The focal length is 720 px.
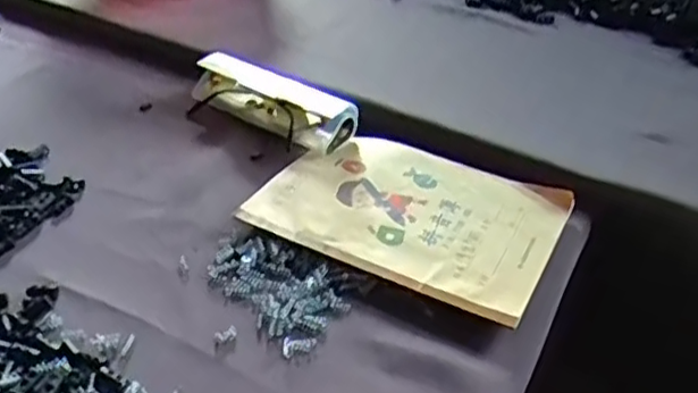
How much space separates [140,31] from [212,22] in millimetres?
76

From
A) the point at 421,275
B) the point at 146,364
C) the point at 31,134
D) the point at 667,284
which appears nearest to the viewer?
the point at 146,364

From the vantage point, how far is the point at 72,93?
651 millimetres

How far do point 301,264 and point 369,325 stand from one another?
0.067 meters

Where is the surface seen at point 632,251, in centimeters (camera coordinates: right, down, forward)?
(21.0, 4.1, 53.3)

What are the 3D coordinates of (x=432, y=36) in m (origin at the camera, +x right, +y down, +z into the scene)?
(0.099, -0.188, 0.850)

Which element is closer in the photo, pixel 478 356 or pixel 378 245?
pixel 478 356

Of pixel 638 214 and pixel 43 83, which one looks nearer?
pixel 638 214

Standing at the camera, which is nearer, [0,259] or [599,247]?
[0,259]

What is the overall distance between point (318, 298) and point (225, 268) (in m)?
0.068

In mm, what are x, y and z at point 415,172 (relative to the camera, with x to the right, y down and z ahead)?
(52, -19, 562)

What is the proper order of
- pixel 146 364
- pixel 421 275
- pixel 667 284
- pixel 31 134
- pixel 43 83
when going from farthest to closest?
pixel 43 83 → pixel 31 134 → pixel 667 284 → pixel 421 275 → pixel 146 364

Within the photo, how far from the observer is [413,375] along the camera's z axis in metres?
0.423

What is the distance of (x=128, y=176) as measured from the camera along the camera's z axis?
1.841 feet

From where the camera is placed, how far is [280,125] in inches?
23.73

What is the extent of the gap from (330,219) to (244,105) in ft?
0.550

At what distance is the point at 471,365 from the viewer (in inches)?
16.96

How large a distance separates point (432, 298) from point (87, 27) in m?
0.487

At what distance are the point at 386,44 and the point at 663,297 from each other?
46.5 cm

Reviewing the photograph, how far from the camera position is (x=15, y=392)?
15.27 inches

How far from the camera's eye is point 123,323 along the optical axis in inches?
17.42

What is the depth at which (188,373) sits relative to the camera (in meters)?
0.414

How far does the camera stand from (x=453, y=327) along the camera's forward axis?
451 millimetres
